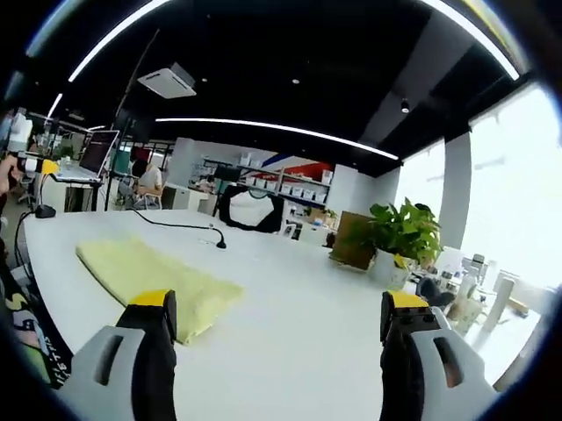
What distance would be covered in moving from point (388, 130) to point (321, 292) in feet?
11.574

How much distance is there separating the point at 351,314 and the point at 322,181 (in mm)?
5137

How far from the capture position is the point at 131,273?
0.877 ft

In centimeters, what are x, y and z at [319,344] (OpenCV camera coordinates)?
(6.6, 22.5, 24.3)

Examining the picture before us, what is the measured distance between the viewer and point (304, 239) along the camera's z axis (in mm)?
3010

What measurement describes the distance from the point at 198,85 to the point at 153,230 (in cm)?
334.7

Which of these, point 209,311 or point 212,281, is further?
point 212,281

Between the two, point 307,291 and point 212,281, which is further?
point 307,291

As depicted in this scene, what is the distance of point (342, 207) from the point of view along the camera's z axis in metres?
5.144

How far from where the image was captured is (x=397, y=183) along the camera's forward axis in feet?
12.381

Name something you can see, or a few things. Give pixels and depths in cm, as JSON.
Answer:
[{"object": "table", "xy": [299, 298], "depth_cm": 40.6}, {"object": "potted plant", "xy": [391, 241], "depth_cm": 60.0}]

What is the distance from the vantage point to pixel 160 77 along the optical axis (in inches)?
78.20

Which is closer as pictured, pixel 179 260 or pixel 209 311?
pixel 209 311

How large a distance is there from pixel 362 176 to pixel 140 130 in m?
5.543

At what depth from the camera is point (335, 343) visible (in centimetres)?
24.9

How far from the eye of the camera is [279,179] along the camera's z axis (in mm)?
5415

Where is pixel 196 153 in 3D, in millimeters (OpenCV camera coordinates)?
(-2927, -1989, 5843)

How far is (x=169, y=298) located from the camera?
8.7cm
